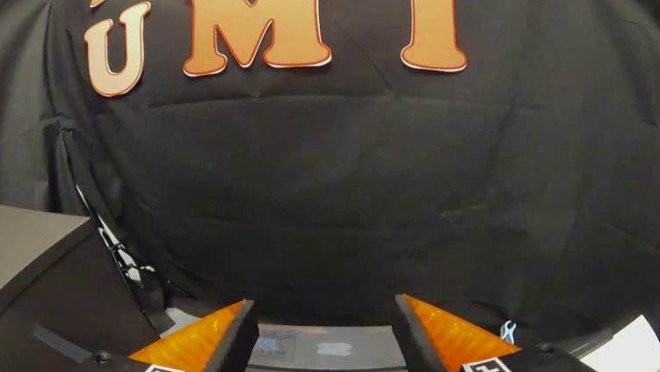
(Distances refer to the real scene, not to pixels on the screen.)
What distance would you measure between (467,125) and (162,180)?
2.987 feet

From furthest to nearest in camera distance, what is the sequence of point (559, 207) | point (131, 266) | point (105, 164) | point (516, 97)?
point (131, 266)
point (105, 164)
point (559, 207)
point (516, 97)

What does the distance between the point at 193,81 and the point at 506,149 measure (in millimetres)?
862

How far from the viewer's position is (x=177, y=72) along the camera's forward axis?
62.6 centimetres

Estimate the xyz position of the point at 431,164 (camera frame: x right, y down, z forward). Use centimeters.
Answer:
(25.9, -6.4, 69.2)

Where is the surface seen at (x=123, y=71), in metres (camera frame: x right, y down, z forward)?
(-0.623, -0.397, 0.613)

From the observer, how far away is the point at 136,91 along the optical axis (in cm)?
65.2

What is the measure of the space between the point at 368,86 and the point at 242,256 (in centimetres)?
72.0

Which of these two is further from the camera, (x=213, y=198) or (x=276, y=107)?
(x=213, y=198)

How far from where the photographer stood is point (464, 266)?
82.1 cm

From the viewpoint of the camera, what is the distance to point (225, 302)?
3.660 ft

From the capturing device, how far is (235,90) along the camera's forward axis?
25.43 inches

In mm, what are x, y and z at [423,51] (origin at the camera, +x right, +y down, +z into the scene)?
(224, -367, 578)

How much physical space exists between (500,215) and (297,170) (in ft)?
2.02

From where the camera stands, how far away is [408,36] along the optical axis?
22.28 inches

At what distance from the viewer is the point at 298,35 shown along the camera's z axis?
58.0cm

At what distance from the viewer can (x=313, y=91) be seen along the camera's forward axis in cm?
64.1

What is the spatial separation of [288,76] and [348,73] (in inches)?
5.62

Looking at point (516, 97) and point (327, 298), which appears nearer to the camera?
point (516, 97)

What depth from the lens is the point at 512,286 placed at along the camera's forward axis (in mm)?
826

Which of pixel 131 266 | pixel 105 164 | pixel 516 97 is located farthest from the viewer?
pixel 131 266

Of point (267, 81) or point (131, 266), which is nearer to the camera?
point (267, 81)

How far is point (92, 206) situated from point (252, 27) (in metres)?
0.96
